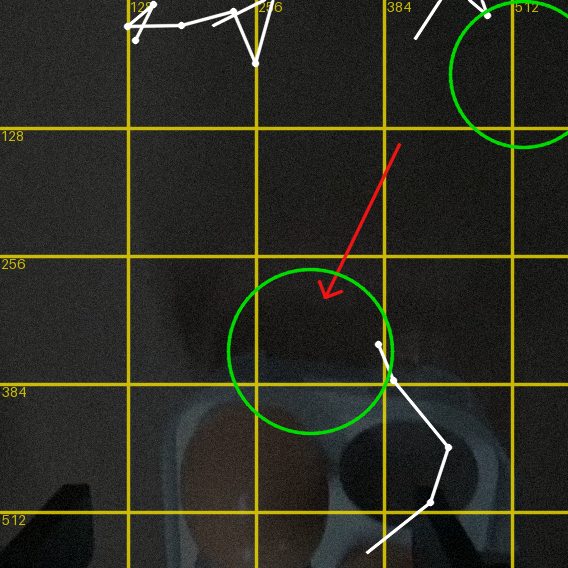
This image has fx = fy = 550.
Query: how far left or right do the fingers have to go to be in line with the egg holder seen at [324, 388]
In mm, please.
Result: right by 20
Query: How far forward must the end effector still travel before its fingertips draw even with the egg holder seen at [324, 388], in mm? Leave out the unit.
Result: 12
